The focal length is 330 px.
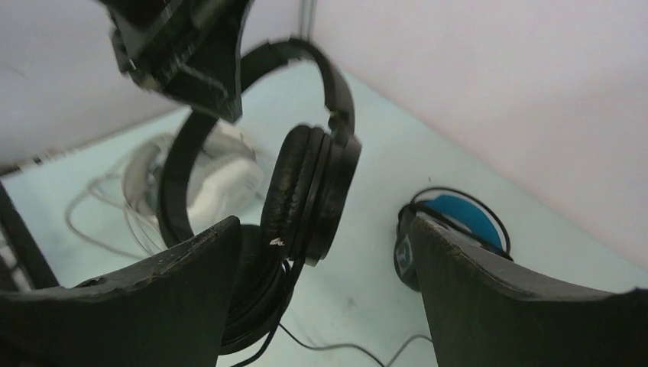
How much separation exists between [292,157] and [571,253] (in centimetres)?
63.6

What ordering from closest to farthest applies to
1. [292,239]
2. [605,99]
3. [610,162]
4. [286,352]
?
[292,239], [286,352], [605,99], [610,162]

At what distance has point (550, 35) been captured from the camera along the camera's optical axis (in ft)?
1.684

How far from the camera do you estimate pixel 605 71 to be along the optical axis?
48.9 centimetres

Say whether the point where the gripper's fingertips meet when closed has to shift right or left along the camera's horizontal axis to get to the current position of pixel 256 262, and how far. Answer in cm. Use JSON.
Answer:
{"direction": "left", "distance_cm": 3.4}

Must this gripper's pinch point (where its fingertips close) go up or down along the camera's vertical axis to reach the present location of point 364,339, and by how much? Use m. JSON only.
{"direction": "down", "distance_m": 0.188}

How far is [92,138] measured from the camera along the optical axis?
0.642m

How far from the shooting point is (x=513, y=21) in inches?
21.25

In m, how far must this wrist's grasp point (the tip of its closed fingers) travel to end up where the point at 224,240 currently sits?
0.046

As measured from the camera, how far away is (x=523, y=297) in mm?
63

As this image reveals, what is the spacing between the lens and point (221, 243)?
121 mm

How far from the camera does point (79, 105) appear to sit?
59.1 cm

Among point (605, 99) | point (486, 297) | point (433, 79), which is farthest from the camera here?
point (433, 79)

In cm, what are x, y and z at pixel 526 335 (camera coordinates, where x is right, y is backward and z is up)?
(3.8, -6.3, -2.9)

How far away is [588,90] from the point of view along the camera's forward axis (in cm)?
51.4

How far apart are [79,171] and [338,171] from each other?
0.566 meters

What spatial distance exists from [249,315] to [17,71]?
604 millimetres

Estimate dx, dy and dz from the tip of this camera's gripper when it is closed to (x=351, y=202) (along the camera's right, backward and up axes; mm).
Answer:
(43, -429, -14)

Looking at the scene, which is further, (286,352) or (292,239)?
(286,352)

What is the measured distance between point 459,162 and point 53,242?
2.333ft

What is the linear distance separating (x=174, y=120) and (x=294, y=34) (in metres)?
0.411

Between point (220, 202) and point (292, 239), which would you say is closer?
point (292, 239)

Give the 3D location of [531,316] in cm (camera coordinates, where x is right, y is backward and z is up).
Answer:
(3.8, -6.1, -2.5)

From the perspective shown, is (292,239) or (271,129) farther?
(271,129)

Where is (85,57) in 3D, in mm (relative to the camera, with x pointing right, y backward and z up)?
(-409, -551, 214)

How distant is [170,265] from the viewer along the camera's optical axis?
9.0 centimetres

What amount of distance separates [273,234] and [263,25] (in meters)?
0.756
